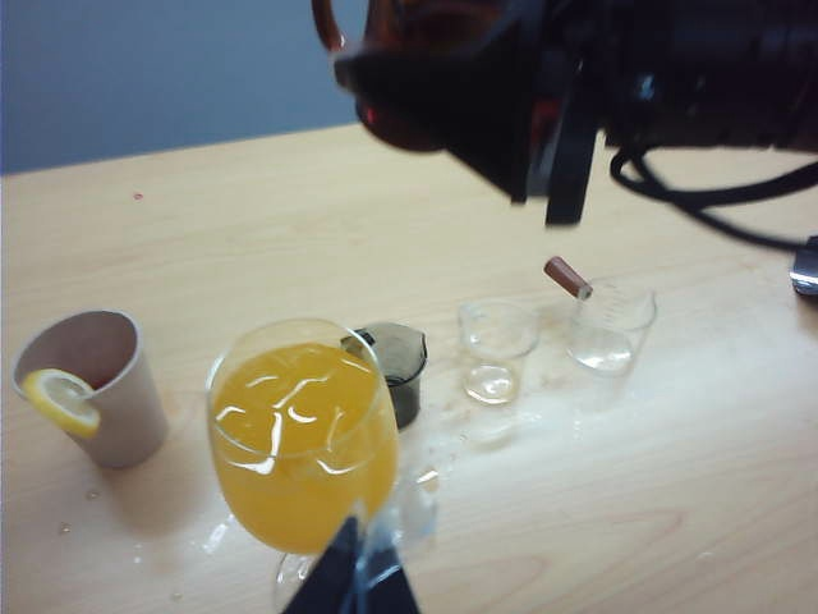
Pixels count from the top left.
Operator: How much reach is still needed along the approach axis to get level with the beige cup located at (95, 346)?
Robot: Approx. 10.6 inches.
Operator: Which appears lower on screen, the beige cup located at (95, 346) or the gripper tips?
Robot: The gripper tips.
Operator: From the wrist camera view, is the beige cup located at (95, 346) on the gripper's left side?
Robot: yes
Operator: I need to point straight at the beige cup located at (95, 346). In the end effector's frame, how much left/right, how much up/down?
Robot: Left by 8.5 inches, down by 5.3 inches.
